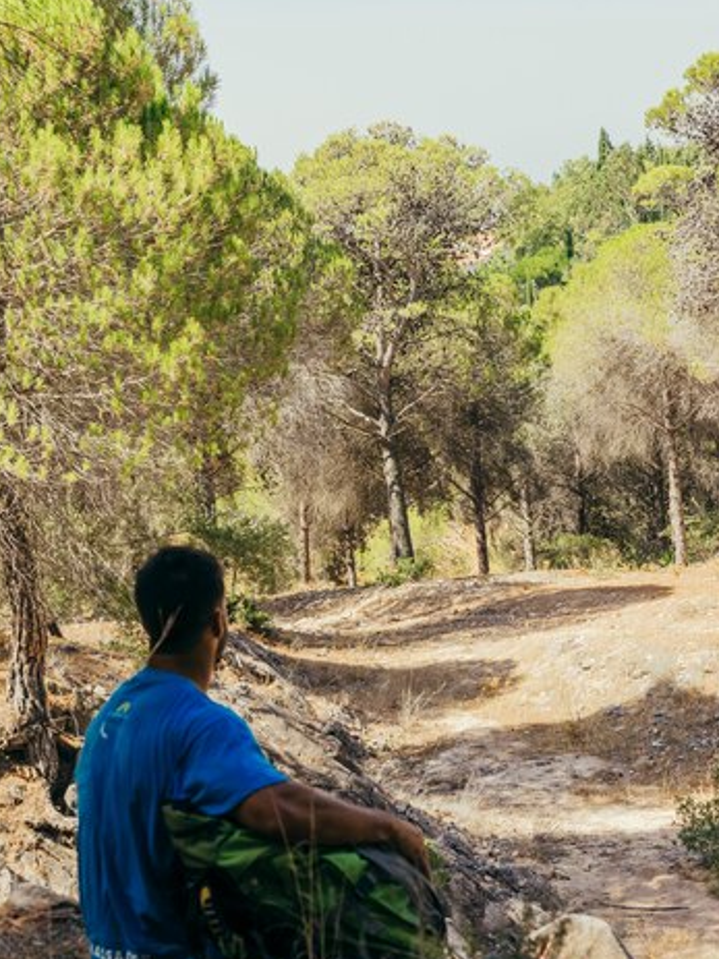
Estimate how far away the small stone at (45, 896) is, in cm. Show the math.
Endpoints: (6, 899), (76, 902)
Actual size: about 31.3 cm
Apparent size = sqrt((76 - 6)^2 + (902 - 899)^2) = 70 px
Focal length: about 1120 px
Distance = focal length * actual size / apparent size = 1120 * 31.3 / 70 = 500.8 cm
